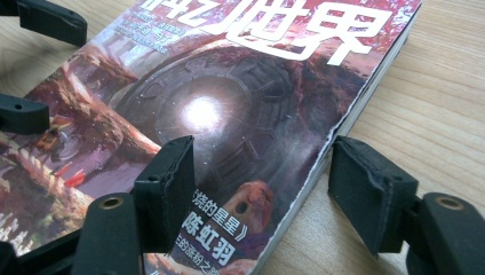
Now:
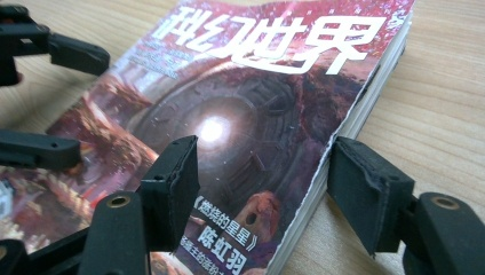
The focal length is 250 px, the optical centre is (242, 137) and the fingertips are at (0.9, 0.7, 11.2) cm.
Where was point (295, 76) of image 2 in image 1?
[294, 62]
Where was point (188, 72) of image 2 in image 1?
[178, 48]
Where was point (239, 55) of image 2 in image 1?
[234, 33]
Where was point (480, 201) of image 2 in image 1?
[474, 197]
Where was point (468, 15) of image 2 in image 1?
[474, 7]
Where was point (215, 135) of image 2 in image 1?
[204, 117]
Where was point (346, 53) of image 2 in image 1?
[349, 44]
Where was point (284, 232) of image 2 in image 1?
[277, 224]
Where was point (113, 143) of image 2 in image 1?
[94, 119]
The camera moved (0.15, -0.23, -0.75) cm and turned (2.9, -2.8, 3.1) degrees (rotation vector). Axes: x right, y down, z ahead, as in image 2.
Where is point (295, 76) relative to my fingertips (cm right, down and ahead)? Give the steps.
Match in image 1: (294, 62)
Lens distortion: small
Corrected for the turn = (294, 62) rotated by (-2.9, 2.8, -3.1) degrees = (302, 72)
Parallax in x = 302 − 295 = 7 px, too small to triangulate
Estimated depth ≈ 13.5 cm
Right of the camera = (x − centre x) × depth ÷ focal length = (295 − 242) × 13.5 ÷ 250 = 2.9 cm
Down from the camera = (y − centre y) × depth ÷ focal length = (76 − 137) × 13.5 ÷ 250 = -3.3 cm
From the fingertips = (right, down, depth) − fingertips = (2.9, -3.3, 13.5) − (0.9, 0.7, 11.2) = (2.0, -4.0, 2.3) cm
Between the fingers? no
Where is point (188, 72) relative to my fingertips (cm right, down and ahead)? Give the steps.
Match in image 1: (178, 48)
Lens distortion: small
Corrected for the turn = (178, 48) rotated by (-2.9, 2.8, -3.1) degrees = (188, 66)
Parallax in y = 66 − 72 = -6 px, too small to triangulate
Estimated depth ≈ 17.0 cm
Right of the camera = (x − centre x) × depth ÷ focal length = (188 − 242) × 17.0 ÷ 250 = -3.7 cm
Down from the camera = (y − centre y) × depth ÷ focal length = (72 − 137) × 17.0 ÷ 250 = -4.4 cm
From the fingertips = (right, down, depth) − fingertips = (-3.7, -4.4, 17.0) − (0.9, 0.7, 11.2) = (-4.6, -5.1, 5.8) cm
Between the fingers? no
